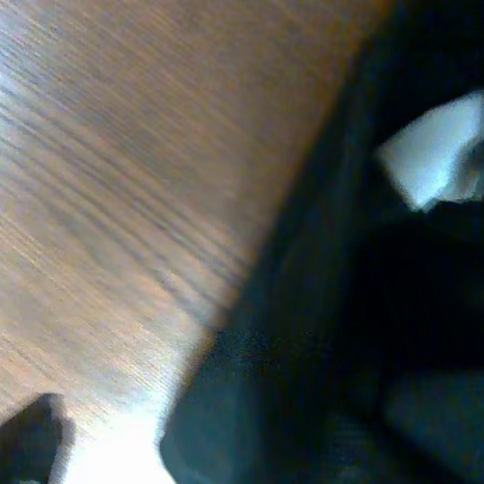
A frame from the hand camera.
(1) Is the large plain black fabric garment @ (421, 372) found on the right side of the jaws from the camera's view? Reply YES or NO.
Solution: YES
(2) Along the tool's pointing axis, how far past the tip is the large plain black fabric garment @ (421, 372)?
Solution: 4.8 centimetres
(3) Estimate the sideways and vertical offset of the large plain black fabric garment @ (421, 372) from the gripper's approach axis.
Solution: right 7.4 centimetres, down 2.7 centimetres
